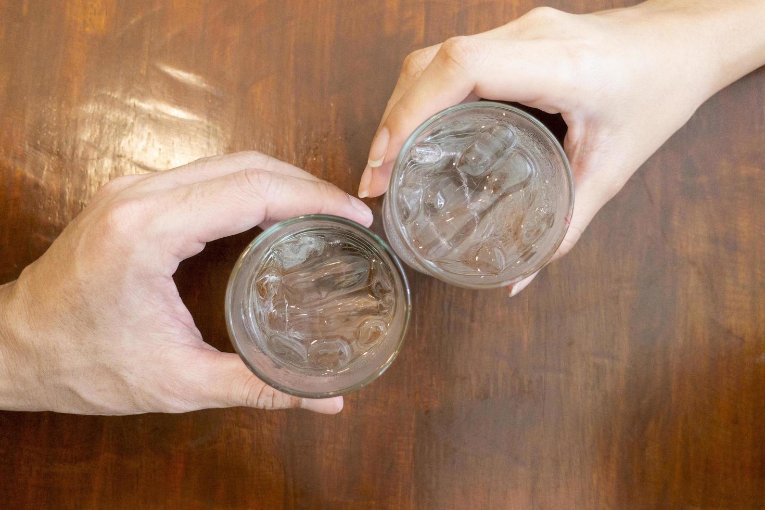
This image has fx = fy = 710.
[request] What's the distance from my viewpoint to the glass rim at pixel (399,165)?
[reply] 10.9 inches
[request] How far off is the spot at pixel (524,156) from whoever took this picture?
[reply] 11.9 inches
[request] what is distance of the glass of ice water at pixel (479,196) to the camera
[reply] 12.3 inches
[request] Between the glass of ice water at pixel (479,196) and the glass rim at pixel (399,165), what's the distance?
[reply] 2.0 inches
